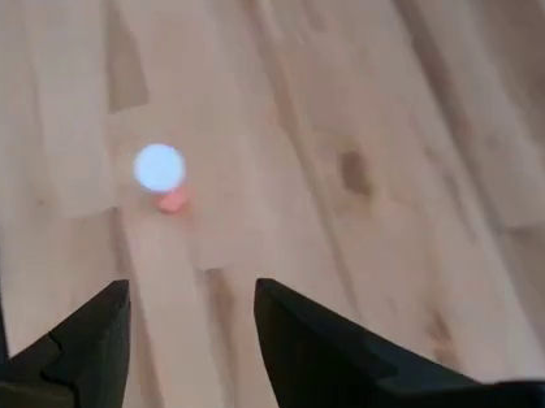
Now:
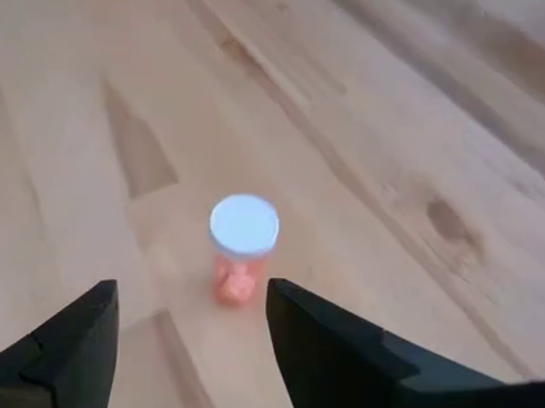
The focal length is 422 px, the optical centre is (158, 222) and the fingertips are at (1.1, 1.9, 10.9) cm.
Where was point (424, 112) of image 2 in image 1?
[383, 64]
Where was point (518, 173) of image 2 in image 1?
[434, 138]
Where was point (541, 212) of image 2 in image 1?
[433, 177]
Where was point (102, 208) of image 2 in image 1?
[85, 118]
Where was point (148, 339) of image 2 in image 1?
[101, 228]
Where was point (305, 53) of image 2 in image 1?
out of view
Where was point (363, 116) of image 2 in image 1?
[327, 59]
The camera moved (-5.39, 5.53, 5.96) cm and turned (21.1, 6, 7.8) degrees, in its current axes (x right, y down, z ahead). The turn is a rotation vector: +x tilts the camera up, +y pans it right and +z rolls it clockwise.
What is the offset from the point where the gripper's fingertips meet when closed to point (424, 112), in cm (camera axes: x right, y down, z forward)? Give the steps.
Same point in image 1: (383, 64)
Lens distortion: small
Without the rotation = (383, 64) rotated by (-21.1, -6, -7.8) degrees = (305, 207)
Parallax in x = 305 - 424 = -119 px
Pixels from centre = 305 - 158 = 147 px
Depth = (focal length × move right - pixels from centre × move ahead) / parallax = (422 × (-5.39) - 147 × 5.96) / (-119) = (-2274.58 - 876.12) / (-119) = -3150.7 / (-119) = 26.5 cm
Right of the camera ≈ 16.9 cm
Down from the camera ≈ -7.0 cm
From the fingertips = (right, down, depth) - fingertips = (16.9, -7.0, 26.5) - (1.1, 1.9, 10.9) = (15.8, -8.9, 15.6) cm
Would the fingertips close on that exact spot? no
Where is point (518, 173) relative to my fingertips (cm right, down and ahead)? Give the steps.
Same point in image 1: (434, 138)
Lens distortion: small
Without the rotation = (434, 138) rotated by (-21.1, -6, -7.8) degrees = (368, 264)
Parallax in x = 368 - 518 = -150 px
Pixels from centre = 368 - 158 = 210 px
Depth = (focal length × move right - pixels from centre × move ahead) / parallax = (422 × (-5.39) - 210 × 5.96) / (-150) = (-2274.58 - 1251.6) / (-150) = -3526.18 / (-150) = 23.5 cm
Right of the camera ≈ 20.3 cm
Down from the camera ≈ -2.8 cm
From the fingertips = (right, down, depth) - fingertips = (20.3, -2.8, 23.5) - (1.1, 1.9, 10.9) = (19.2, -4.7, 12.6) cm
Would the fingertips close on that exact spot? no
